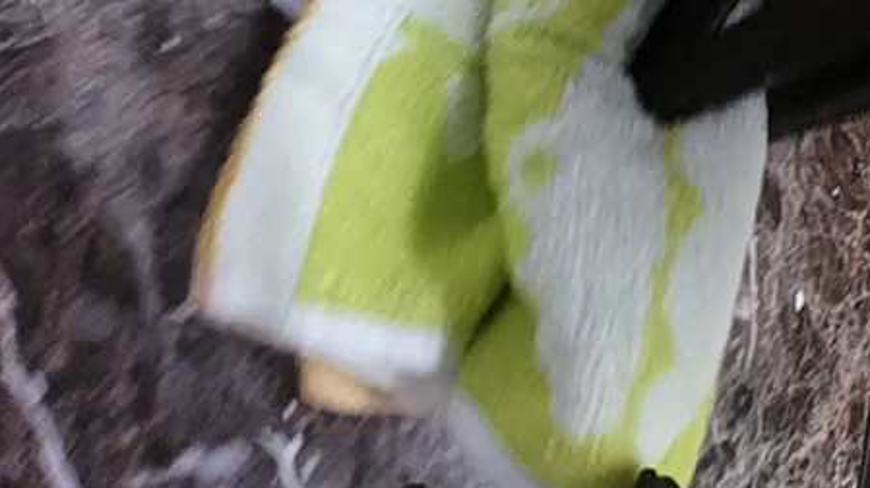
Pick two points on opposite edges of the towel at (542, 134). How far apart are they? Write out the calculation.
Physical size ≈ 8.3 cm
Endpoints: (304, 14), (748, 239)
Size in the image = √((748 − 304)² + (239 − 14)²) = 498 px
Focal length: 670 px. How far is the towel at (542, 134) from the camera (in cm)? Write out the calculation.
Distance from the camera = focal length × physical size ÷ size in the image = 670 × 8.3 ÷ 498 = 11.2 cm
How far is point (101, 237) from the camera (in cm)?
10.7
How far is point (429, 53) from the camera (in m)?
0.110
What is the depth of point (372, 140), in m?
0.106
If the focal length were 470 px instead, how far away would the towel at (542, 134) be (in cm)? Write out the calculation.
Distance from the camera = focal length × physical size ÷ size in the image = 470 × 8.3 ÷ 498 = 7.8 cm
